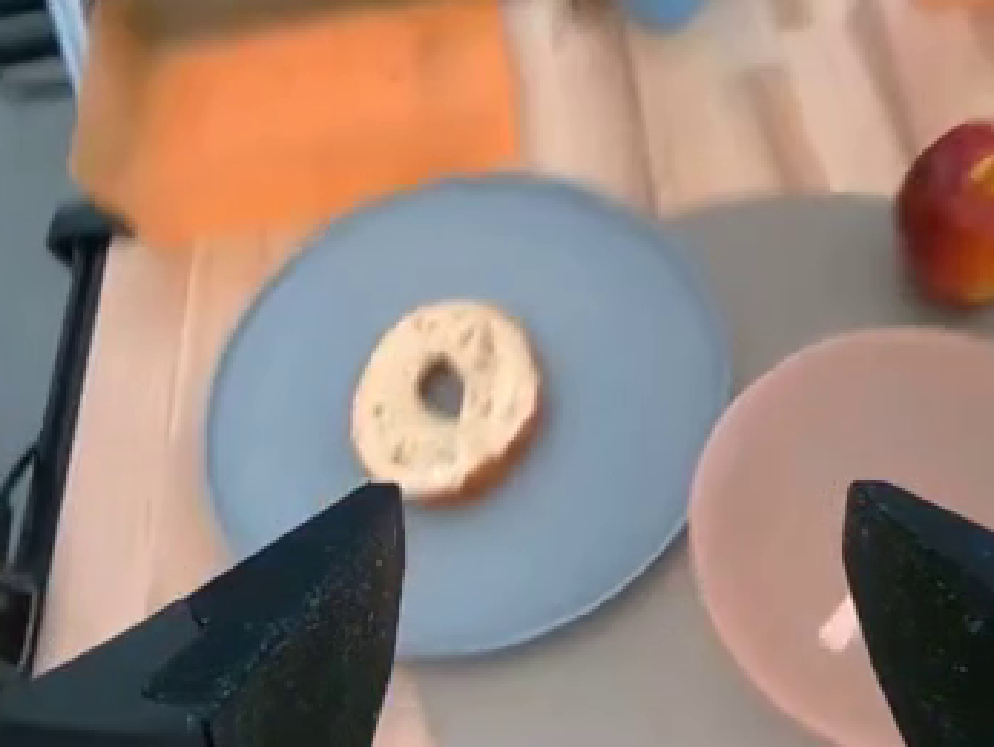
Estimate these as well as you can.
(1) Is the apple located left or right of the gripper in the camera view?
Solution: right
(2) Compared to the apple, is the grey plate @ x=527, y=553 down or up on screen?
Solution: down
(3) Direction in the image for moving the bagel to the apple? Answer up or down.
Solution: up
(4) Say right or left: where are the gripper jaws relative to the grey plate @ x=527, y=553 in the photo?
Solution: right
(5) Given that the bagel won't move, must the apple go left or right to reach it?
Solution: left
